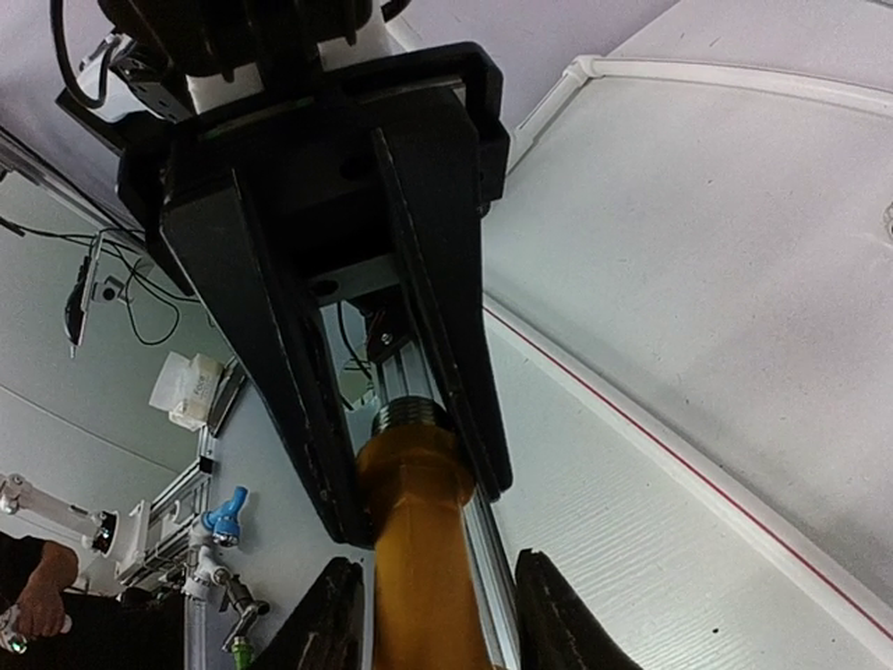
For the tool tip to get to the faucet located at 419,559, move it 0.2 inches left, 0.7 inches up and 0.3 inches back.
